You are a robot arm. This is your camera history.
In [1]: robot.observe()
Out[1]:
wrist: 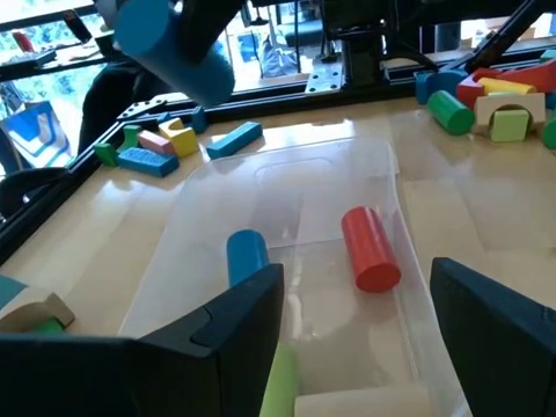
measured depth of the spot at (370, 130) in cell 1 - 44.3 cm.
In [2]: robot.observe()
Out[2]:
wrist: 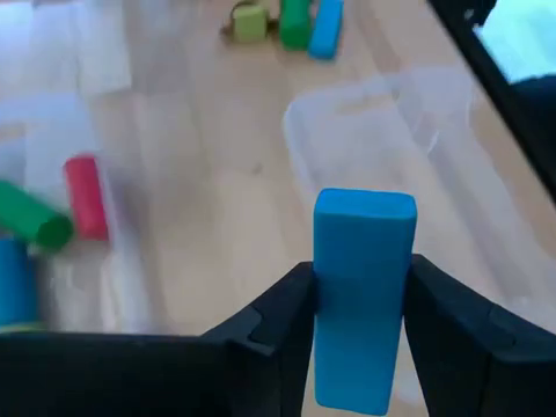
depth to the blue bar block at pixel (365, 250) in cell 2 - 9.0 cm.
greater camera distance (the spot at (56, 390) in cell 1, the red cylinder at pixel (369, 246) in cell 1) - The red cylinder at pixel (369, 246) in cell 1.
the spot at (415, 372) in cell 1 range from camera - 20.0 cm.
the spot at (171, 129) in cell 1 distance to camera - 50.9 cm.
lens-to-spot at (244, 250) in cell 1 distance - 26.5 cm.
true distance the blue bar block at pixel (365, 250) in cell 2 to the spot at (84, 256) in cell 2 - 26.5 cm.
